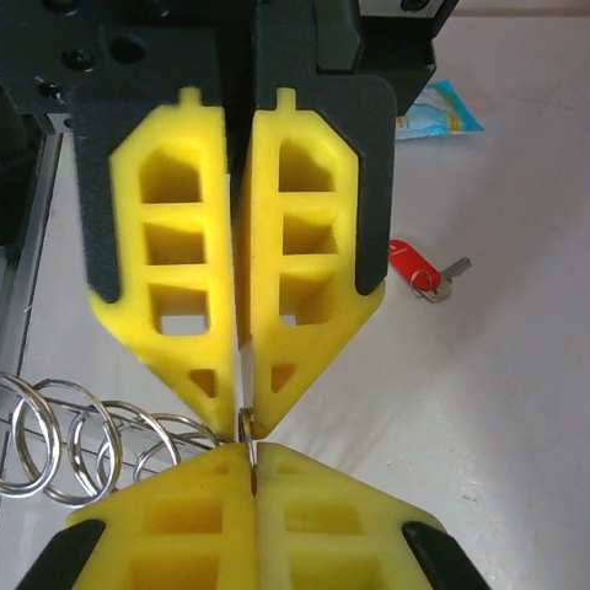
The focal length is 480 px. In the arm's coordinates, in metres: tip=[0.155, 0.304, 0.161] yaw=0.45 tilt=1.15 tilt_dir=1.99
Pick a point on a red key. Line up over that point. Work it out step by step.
Red key: pixel (409, 263)
Going straight down, the gripper lands at: (228, 584)
Gap right in the image ≈ 0.114 m
Gap up in the image ≈ 0.188 m
Image right, in the arm's axes = (cos(yaw), sin(yaw)) = (cos(0.45), sin(0.45)) = (0.900, 0.435)
Image up, in the arm's axes = (-sin(yaw), cos(yaw)) = (-0.435, 0.900)
Move = gap right × image right + gap up × image up = 0.114 × (0.900, 0.435) + 0.188 × (-0.435, 0.900) = (0.021, 0.219) m
Target = tip + move = (0.155, 0.304) + (0.021, 0.219) = (0.176, 0.523) m
Length of the move = √(0.021² + 0.219²) = 0.220 m
Lined up before moving (within 0.02 m)? 0.220 ≥ 0.02, so no
